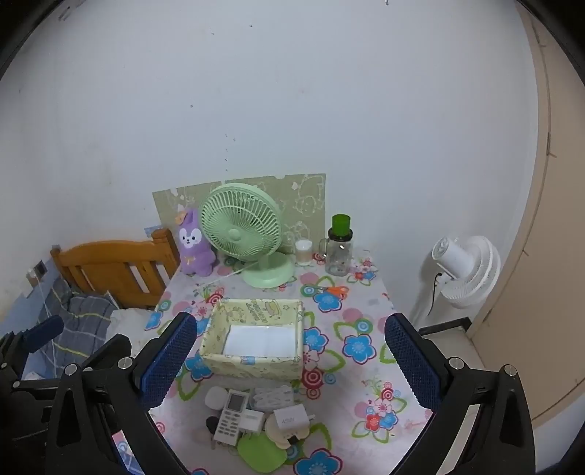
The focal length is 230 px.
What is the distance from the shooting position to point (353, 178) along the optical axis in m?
0.663

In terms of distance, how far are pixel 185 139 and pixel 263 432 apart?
777 millimetres

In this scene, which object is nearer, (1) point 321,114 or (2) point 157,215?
(1) point 321,114

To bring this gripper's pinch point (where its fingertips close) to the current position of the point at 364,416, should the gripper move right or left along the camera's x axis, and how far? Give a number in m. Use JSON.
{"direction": "right", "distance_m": 0.141}

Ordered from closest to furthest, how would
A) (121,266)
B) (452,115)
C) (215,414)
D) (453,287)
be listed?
(215,414) < (452,115) < (453,287) < (121,266)

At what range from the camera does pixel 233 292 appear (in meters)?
0.657

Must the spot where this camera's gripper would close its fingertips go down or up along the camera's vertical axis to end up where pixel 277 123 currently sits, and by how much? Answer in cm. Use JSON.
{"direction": "up", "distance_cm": 39.7}

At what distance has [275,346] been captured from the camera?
1.582ft

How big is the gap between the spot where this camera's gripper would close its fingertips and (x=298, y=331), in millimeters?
312

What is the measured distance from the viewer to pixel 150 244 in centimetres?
73.6

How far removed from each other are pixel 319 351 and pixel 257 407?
0.192 m

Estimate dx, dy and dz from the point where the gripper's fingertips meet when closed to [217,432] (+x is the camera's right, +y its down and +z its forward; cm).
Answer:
(-13.8, 30.4, 17.2)

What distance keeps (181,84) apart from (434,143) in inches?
32.28

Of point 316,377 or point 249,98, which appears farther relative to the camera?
point 249,98

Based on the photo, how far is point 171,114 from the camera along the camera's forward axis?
0.524 meters

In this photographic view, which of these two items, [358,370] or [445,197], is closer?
[358,370]

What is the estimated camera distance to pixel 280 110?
546 millimetres

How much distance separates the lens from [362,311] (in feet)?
1.835

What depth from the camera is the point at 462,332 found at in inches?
44.42

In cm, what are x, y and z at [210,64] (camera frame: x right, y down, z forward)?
(-23.1, -53.0, 44.7)

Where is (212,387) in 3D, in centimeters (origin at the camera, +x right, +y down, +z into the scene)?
(-16.4, 28.9, 38.8)

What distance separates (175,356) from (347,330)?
49.5 cm

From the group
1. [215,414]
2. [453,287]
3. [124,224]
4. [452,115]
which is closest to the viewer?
[215,414]

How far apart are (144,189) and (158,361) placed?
0.797 m

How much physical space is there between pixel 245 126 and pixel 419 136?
54.1 cm

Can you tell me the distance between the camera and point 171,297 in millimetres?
644

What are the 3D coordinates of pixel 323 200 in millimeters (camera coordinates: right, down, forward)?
(104, -159, 705)
